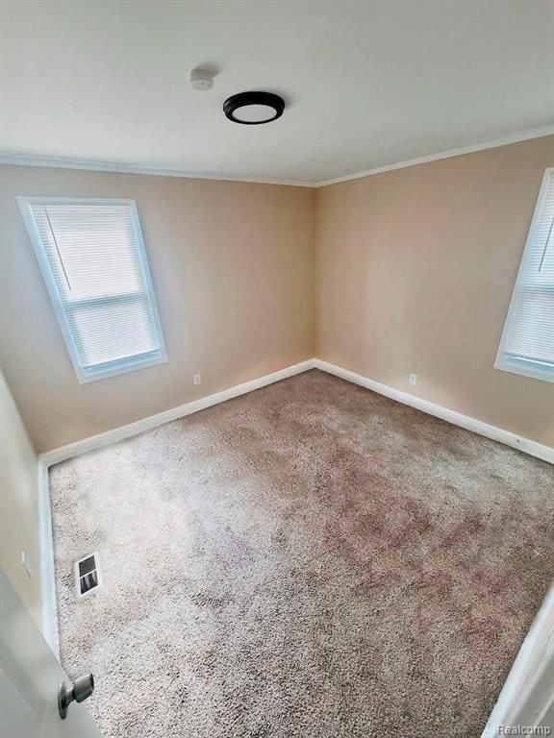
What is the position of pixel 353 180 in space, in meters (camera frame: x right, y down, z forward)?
(0.76, -1.87, 3.03)

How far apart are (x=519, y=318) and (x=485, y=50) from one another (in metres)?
1.83

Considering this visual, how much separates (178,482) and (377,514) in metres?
1.42

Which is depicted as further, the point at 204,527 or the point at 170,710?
the point at 204,527

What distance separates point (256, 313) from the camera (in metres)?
3.45

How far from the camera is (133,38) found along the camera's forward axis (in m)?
0.89

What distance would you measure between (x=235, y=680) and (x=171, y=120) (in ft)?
8.32

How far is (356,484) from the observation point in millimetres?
2197

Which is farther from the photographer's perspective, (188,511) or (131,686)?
(188,511)

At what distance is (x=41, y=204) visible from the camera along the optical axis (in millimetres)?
2117

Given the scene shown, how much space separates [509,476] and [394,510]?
0.96 m

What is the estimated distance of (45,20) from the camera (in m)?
0.79

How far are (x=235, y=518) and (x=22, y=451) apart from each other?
1.47 meters

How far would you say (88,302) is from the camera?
96.4 inches

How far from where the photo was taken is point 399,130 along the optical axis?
1.79m

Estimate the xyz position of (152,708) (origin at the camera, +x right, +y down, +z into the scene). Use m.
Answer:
(-0.48, 1.32, 1.19)

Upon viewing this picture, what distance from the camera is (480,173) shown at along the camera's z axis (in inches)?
87.1

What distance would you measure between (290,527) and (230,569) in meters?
0.43

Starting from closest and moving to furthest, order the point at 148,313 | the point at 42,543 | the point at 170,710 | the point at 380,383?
1. the point at 170,710
2. the point at 42,543
3. the point at 148,313
4. the point at 380,383

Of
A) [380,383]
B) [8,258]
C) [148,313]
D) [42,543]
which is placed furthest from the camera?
[380,383]

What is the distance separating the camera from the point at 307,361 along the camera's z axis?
4.14 metres

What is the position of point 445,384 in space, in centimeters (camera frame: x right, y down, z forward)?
(157, 15, 285)

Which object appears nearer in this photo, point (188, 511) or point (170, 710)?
point (170, 710)
